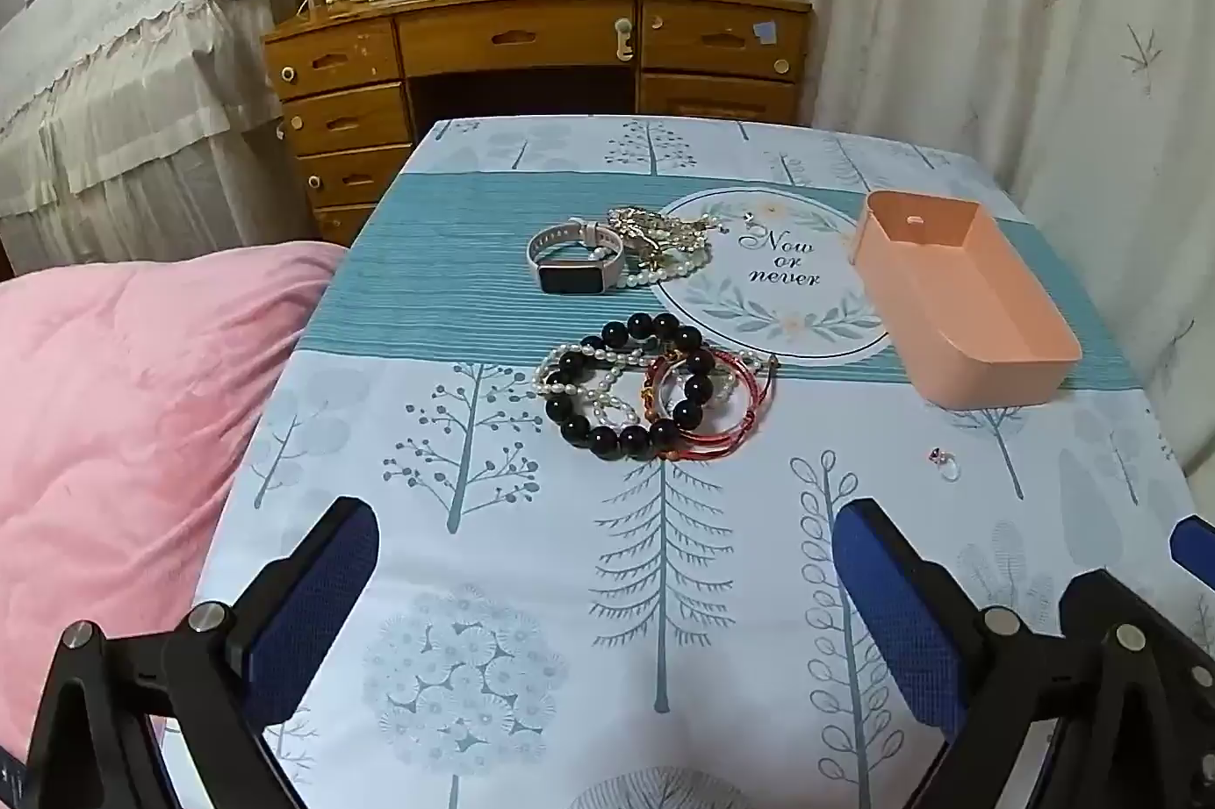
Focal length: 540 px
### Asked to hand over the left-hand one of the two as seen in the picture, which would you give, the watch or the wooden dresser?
The wooden dresser.

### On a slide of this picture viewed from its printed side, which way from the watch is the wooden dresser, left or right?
Left.

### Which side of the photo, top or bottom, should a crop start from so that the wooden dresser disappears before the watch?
Top.

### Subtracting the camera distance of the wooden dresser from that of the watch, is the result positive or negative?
Negative.

